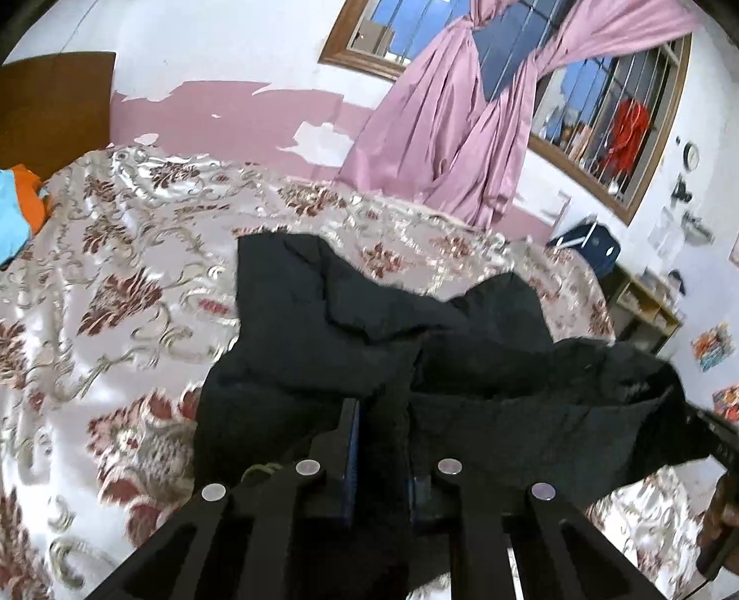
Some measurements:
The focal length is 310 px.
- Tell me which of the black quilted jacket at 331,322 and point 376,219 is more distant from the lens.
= point 376,219
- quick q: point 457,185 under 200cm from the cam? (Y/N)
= Y.
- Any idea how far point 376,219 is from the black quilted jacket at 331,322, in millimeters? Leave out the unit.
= 581
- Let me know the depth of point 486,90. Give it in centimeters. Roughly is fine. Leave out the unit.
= 95
